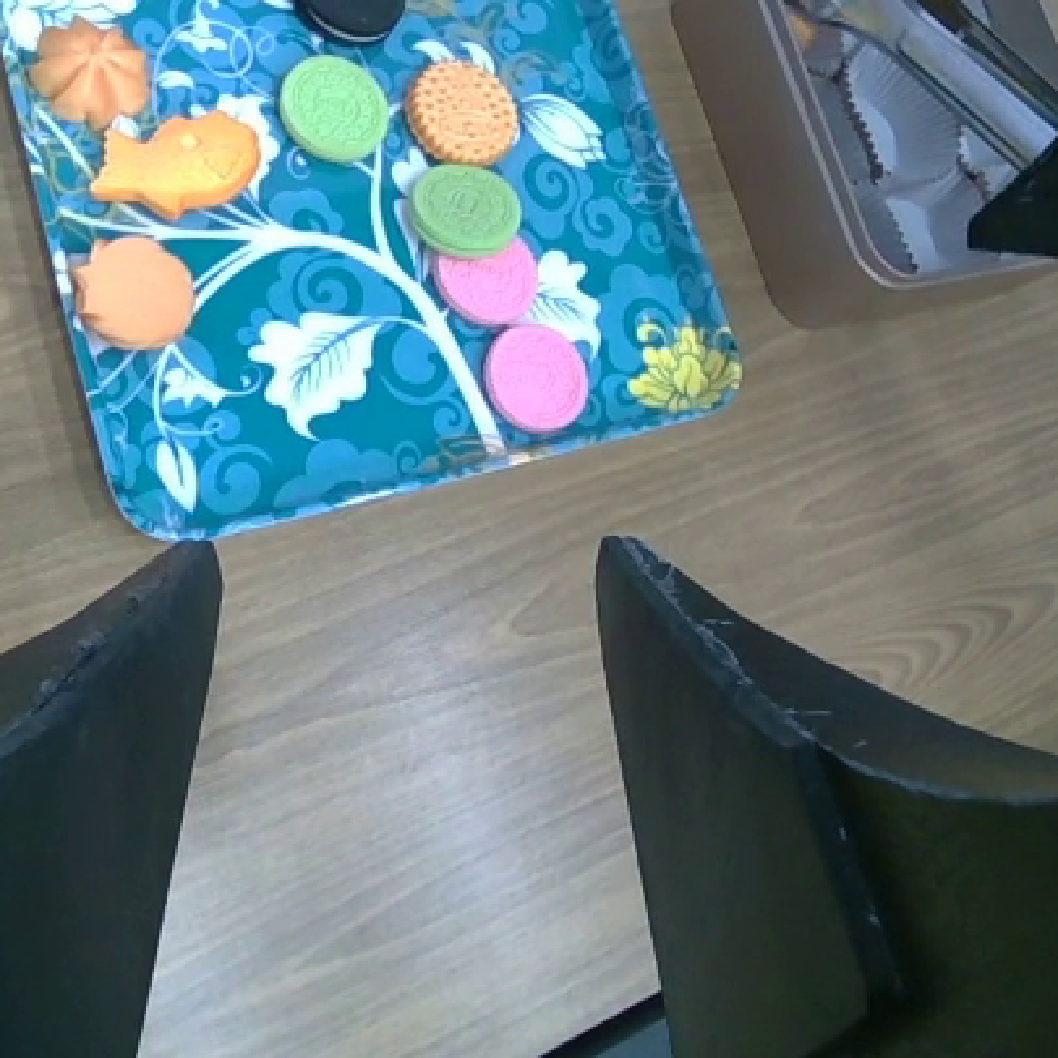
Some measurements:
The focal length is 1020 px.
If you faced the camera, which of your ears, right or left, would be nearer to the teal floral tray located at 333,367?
right
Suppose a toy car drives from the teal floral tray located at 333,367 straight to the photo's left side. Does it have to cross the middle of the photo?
no
